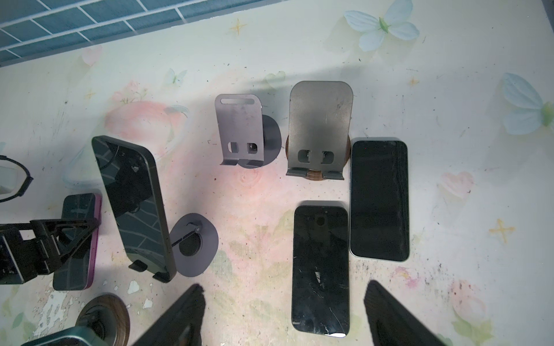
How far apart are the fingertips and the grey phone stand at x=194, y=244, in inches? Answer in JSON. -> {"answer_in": 9.4}
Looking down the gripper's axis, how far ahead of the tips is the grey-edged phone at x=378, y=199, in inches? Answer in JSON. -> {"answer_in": 6.2}
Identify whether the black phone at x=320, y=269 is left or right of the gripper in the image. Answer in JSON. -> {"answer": "right"}
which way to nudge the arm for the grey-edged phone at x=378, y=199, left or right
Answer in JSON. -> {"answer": "right"}
